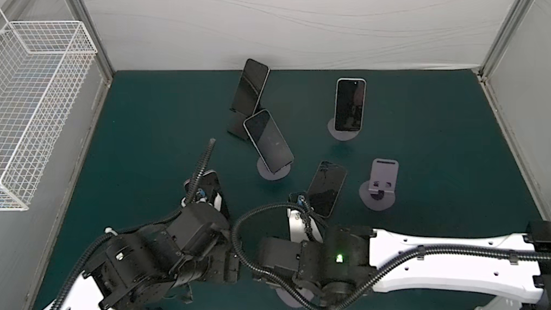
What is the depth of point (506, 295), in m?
0.43
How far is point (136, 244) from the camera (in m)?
0.50
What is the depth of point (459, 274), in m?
0.44
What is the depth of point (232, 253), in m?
0.66
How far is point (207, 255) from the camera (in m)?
0.56
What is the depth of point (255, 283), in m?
0.52
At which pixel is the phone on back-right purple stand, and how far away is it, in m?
(349, 115), 1.037 m
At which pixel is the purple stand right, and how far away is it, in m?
(379, 193), 0.919 m
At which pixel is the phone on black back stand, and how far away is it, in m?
(250, 81), 1.387 m
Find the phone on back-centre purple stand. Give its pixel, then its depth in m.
(261, 127), 0.948 m
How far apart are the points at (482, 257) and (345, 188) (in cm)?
55.1
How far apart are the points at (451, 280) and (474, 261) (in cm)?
3.3
